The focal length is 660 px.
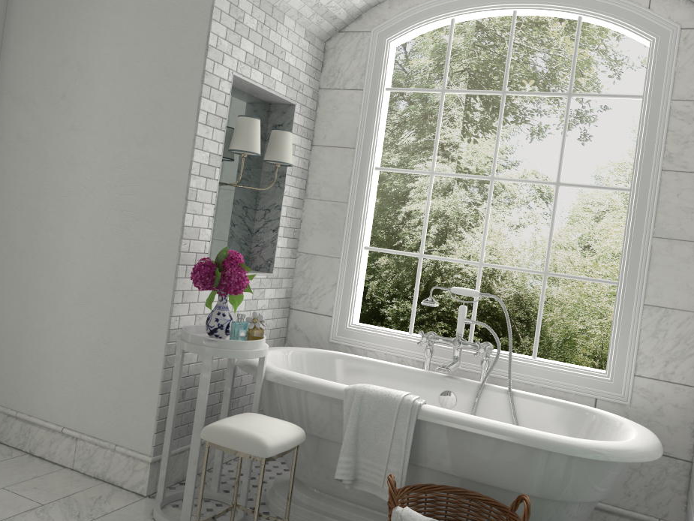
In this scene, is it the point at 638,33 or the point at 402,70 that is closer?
the point at 638,33

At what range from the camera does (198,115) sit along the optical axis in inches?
133

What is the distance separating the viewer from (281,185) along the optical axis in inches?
167

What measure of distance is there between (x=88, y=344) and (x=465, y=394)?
81.9 inches

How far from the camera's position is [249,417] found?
2993mm

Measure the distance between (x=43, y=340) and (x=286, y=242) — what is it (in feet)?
5.07

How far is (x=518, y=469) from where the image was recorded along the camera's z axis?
2.85m

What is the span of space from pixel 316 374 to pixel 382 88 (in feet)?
6.09

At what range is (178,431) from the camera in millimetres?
3606

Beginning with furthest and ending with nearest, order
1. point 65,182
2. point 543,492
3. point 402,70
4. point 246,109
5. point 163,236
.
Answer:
point 402,70 → point 246,109 → point 65,182 → point 163,236 → point 543,492

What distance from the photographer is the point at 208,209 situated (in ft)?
11.7

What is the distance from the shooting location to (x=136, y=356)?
3504 millimetres

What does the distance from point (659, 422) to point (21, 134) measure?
3.95 metres

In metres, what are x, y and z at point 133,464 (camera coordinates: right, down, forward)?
(-1.11, 1.05, 3.49)

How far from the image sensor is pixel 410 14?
4.19 meters

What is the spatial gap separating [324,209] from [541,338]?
5.28 meters

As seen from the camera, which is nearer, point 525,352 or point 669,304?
point 669,304

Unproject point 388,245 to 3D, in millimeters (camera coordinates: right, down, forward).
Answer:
(601, -215, 9690)

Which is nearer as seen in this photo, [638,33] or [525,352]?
[638,33]

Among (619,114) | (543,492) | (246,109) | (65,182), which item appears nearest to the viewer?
(543,492)

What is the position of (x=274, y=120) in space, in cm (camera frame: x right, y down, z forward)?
(-47, -91, 428)

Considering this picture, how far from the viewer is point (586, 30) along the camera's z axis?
8596mm

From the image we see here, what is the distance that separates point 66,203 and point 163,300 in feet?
2.91
